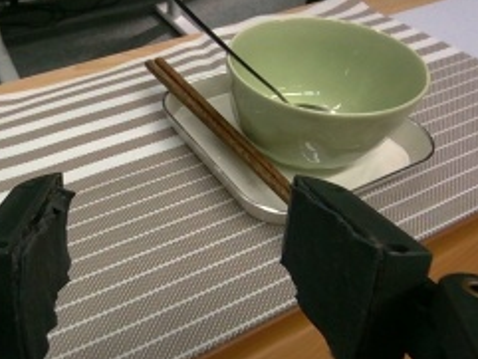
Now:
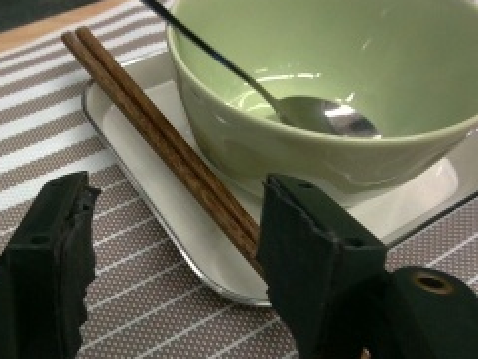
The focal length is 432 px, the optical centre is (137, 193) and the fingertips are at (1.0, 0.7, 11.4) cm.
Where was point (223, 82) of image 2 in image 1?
[263, 90]
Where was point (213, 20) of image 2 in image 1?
[254, 55]
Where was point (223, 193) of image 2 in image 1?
[258, 155]
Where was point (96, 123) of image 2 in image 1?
[173, 117]
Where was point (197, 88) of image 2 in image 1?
[248, 89]
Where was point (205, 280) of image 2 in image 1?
[246, 206]
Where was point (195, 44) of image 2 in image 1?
[244, 68]
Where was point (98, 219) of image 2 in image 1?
[169, 177]
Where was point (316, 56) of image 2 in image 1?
[316, 80]
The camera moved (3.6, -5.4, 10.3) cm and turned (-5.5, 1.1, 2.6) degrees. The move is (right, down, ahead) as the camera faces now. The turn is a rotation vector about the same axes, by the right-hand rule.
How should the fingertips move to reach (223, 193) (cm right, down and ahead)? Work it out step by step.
Same point in image 1: (258, 155)
Lens distortion: small
With the camera's turn undone = (258, 155) rotated by (5.5, -1.1, -2.6) degrees = (248, 108)
Disparity in y = 108 - 193 = -85 px
Pixels from centre = 108 - 193 = -85 px
Depth = (focal length · move down - pixels from centre · move ahead) / disparity = (432 · (-5.4) - (-85) · 10.3) / (-85) = (-2332.8 - (-875.5)) / (-85) = -1457.3 / (-85) = 17.1 cm
Right of the camera = (x - centre x) · depth / focal length = (223 - 137) · 17.1 / 432 = 3.4 cm
Down from the camera = (y - centre y) · depth / focal length = (193 - 193) · 17.1 / 432 = 0.0 cm
From the fingertips = (right, down, depth) - fingertips = (3.4, 0.0, 17.1) - (1.0, 0.7, 11.4) = (2.4, -0.7, 5.7) cm
Would the fingertips close on that exact spot? no
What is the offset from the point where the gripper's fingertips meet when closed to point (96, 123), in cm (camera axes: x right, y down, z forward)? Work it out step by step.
Same point in image 1: (173, 117)
Lens distortion: small
With the camera's turn undone = (173, 117) rotated by (5.5, -1.1, -2.6) degrees = (161, 72)
Disparity in x = 161 - 96 = 65 px
Pixels from centre = 161 - 137 = 24 px
Depth = (focal length · move right - pixels from centre · move ahead) / disparity = (432 · 3.6 - 24 · 10.3) / 65 = (1555.2 - 247.2) / 65 = 1308 / 65 = 20.1 cm
Right of the camera = (x - centre x) · depth / focal length = (96 - 137) · 20.1 / 432 = -1.9 cm
Down from the camera = (y - centre y) · depth / focal length = (123 - 193) · 20.1 / 432 = -3.3 cm
From the fingertips = (right, down, depth) - fingertips = (-1.9, -3.3, 20.1) - (1.0, 0.7, 11.4) = (-2.9, -4.0, 8.7) cm
Would the fingertips close on that exact spot? no
